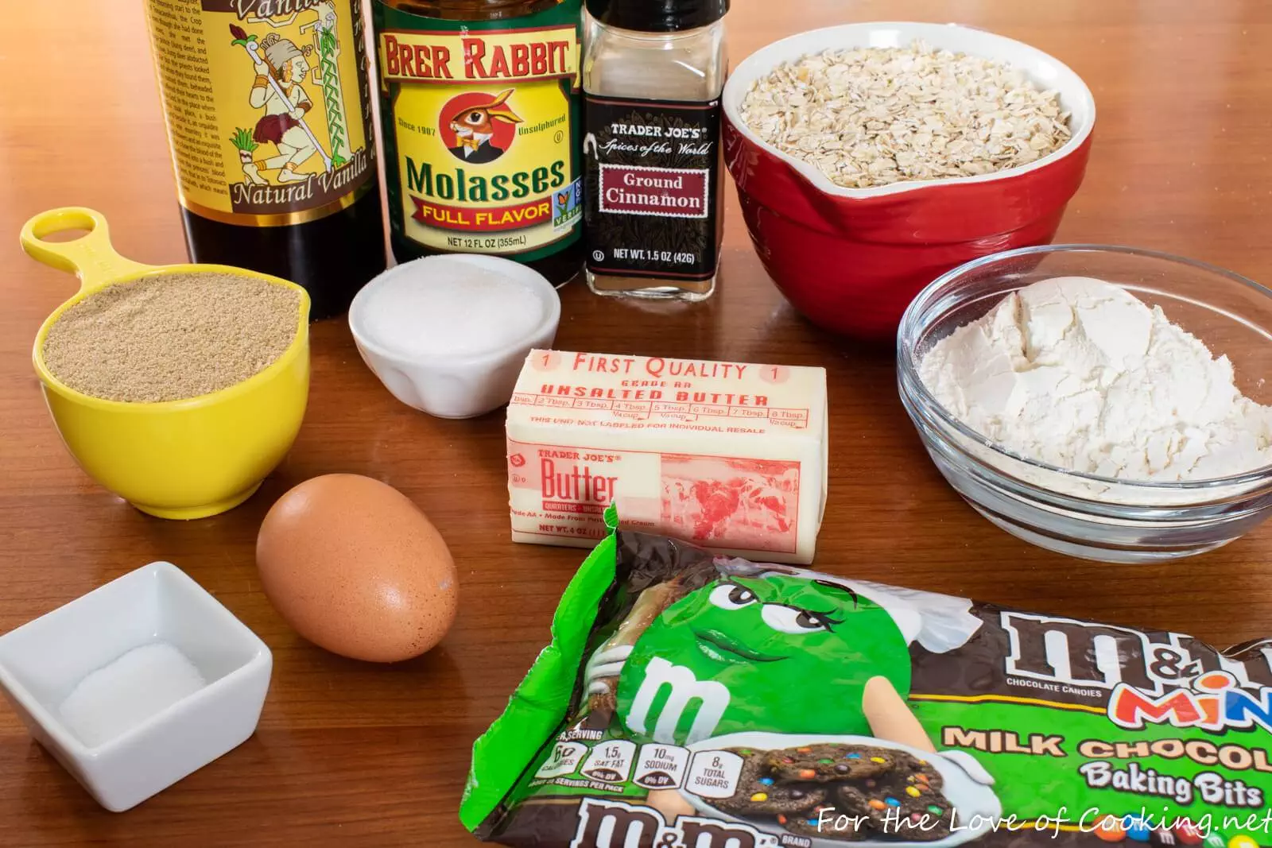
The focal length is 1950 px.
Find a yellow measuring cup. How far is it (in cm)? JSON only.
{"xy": [167, 431], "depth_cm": 51.2}
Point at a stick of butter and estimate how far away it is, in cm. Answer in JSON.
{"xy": [668, 453], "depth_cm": 51.6}
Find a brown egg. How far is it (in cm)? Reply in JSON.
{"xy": [358, 568], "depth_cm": 48.2}
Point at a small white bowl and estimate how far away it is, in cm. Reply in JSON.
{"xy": [455, 370], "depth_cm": 56.5}
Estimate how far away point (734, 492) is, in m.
0.519
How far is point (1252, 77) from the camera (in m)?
0.789
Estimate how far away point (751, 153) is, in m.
0.577
